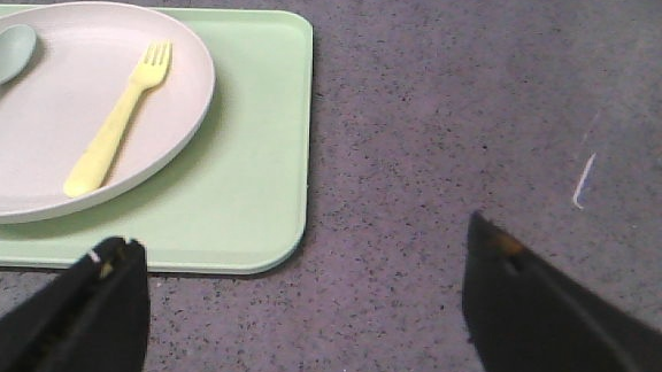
Q: lateral offset of the tray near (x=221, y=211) from the end effector's fingertips.
a) 4.7 cm to the left b) 4.7 cm to the right
a
how far is the plate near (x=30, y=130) off the gripper centerline, left or right?
a) 18.8 cm to the right b) 18.8 cm to the left
b
Give the lateral move that would center the gripper on the fork.
a) 13.5 cm to the left b) 13.5 cm to the right
a
